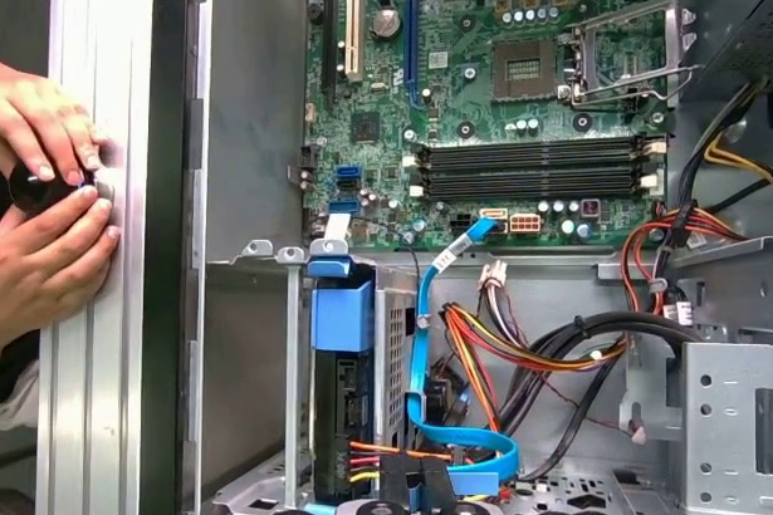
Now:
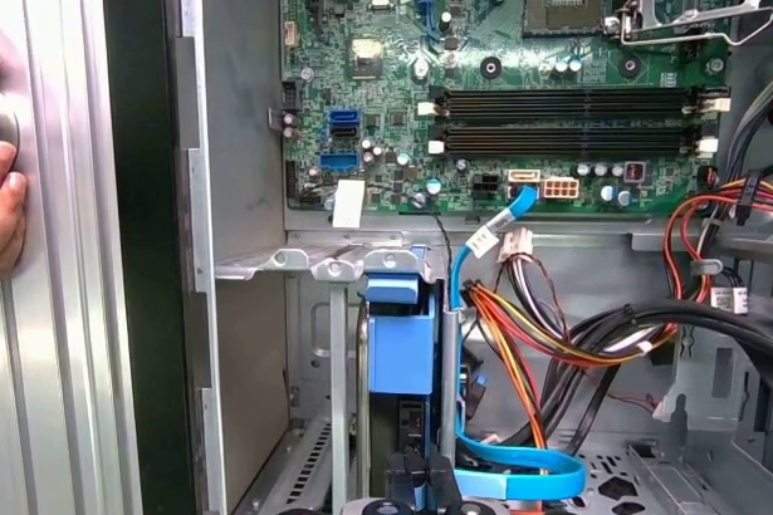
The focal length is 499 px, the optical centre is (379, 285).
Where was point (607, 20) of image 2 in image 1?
[560, 88]
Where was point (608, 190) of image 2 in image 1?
[569, 224]
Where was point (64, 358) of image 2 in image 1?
[125, 374]
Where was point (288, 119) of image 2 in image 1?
[304, 175]
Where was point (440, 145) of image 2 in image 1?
[419, 189]
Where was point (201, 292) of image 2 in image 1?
[195, 268]
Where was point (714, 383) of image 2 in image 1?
[667, 393]
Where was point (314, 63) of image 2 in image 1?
[327, 133]
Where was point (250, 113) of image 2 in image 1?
[270, 167]
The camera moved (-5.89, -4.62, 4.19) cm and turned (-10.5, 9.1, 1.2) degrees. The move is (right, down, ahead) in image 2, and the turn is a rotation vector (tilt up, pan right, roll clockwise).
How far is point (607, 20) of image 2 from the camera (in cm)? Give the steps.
Same point in image 1: (560, 88)
Lens distortion: small
Without the rotation = (560, 88) rotated by (10.5, -9.1, -1.2) degrees = (482, -18)
Shift in x = 482 − 607 = -125 px
Pixels from centre = 482 − 379 = 103 px
Depth = (focal length × move right − pixels from centre × move ahead) / shift = (499 × (-5.89) − 103 × 4.19) / (-125) = (-2939.11 − 431.57) / (-125) = -3370.68 / (-125) = 27.0 cm
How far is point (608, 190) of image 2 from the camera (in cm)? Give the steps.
Same point in image 1: (569, 224)
Lens distortion: small
Without the rotation = (569, 224) rotated by (10.5, -9.1, -1.2) degrees = (486, 130)
Shift in x = 486 − 608 = -122 px
Pixels from centre = 486 − 379 = 107 px
Depth = (focal length × move right − pixels from centre × move ahead) / shift = (499 × (-5.89) − 107 × 4.19) / (-122) = (-2939.11 − 448.33) / (-122) = -3387.44 / (-122) = 27.8 cm
